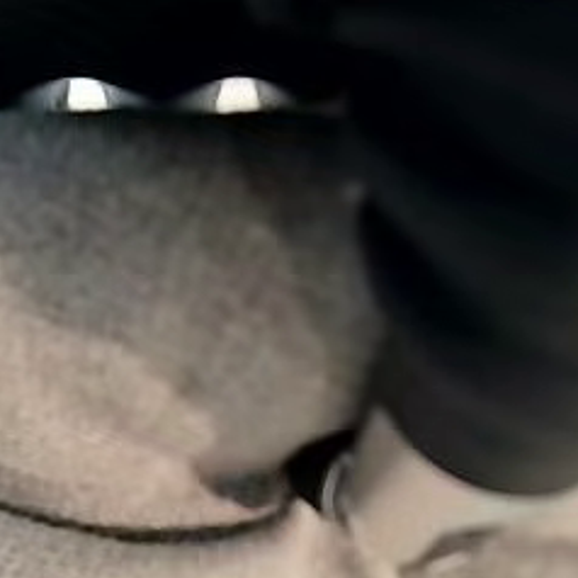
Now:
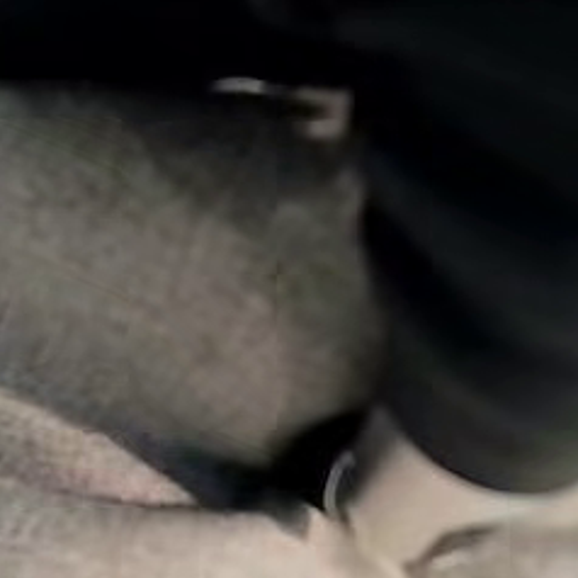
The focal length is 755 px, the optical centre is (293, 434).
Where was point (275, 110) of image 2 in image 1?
moved
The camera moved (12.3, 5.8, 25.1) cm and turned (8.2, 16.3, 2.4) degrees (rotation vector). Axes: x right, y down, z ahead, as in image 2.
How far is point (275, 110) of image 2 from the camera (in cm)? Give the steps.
Match in image 1: it moved, so can't triangulate
Depth by eye ≈ 9.2 cm
